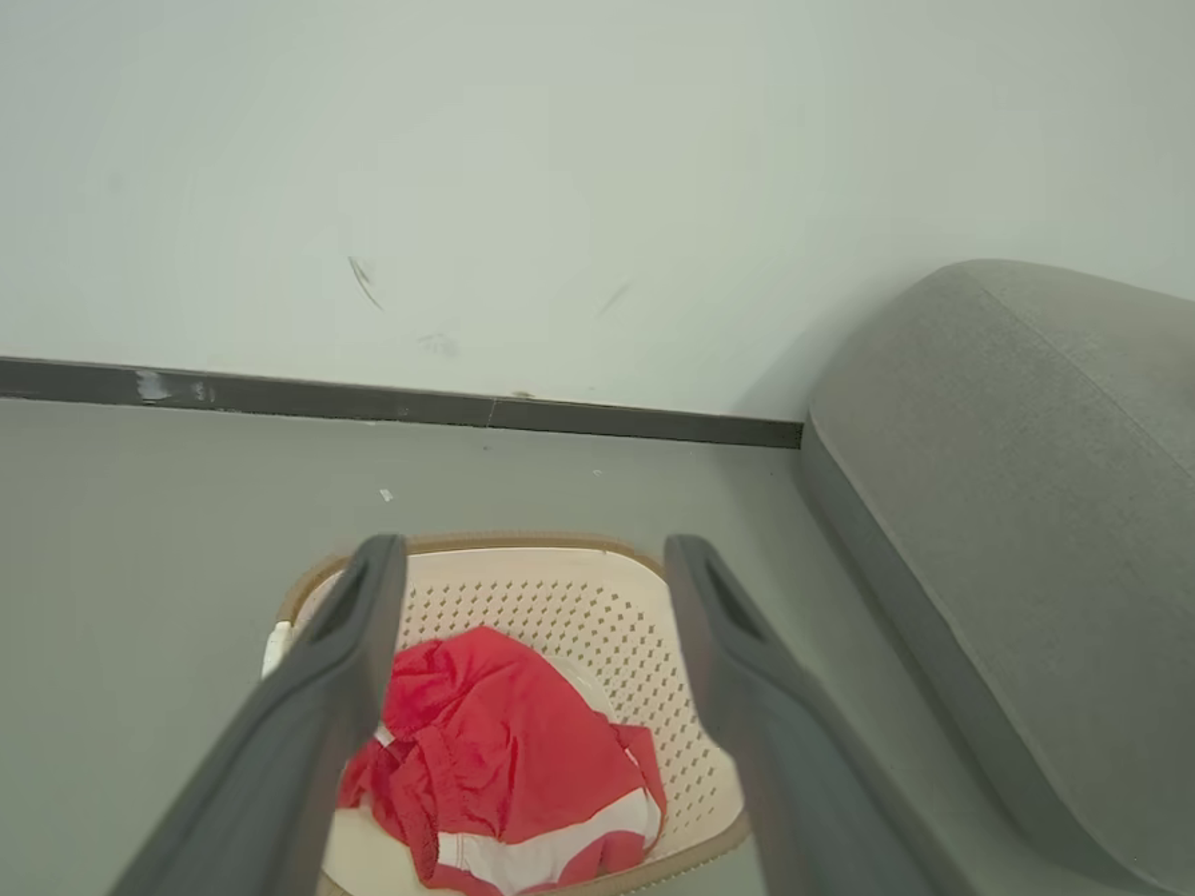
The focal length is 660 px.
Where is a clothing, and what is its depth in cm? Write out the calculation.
Location: (510, 785)
Edge pixels: (431, 886), (570, 684)
Size in the image = √((570 − 431)² + (886 − 684)²) = 245 px
Actual size ≈ 16.6 cm
Distance from the camera = focal length × actual size ÷ size in the image = 660 × 16.6 ÷ 245 = 44.7 cm
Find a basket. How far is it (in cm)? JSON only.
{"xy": [564, 589], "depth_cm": 50.1}
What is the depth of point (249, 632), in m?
0.52
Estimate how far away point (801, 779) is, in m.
0.06
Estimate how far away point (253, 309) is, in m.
0.60
